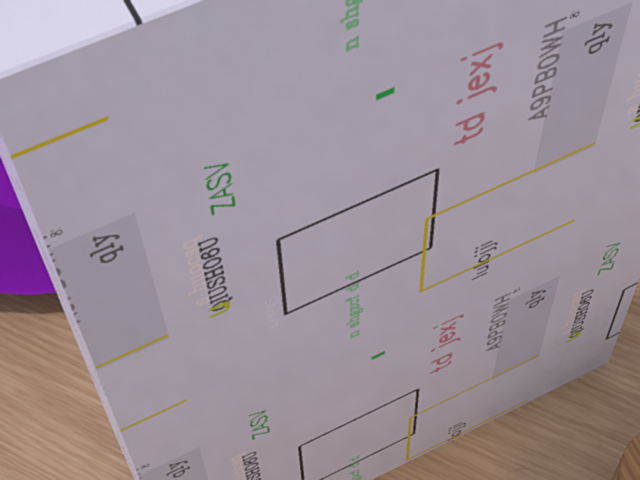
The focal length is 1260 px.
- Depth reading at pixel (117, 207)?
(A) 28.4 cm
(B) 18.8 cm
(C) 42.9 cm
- A
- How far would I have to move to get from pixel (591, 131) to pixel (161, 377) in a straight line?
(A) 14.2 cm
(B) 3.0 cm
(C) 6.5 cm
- A
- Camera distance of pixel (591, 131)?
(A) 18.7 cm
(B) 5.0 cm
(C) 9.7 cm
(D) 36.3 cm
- D
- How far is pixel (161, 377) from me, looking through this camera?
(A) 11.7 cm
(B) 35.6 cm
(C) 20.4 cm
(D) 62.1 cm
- B
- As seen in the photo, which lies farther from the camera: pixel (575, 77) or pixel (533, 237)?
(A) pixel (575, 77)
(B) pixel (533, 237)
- B
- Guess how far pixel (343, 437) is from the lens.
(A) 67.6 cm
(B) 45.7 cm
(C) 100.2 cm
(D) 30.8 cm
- B
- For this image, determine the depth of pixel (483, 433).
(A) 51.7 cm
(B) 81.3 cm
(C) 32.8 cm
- A
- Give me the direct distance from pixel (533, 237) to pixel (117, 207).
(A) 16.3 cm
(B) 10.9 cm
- A
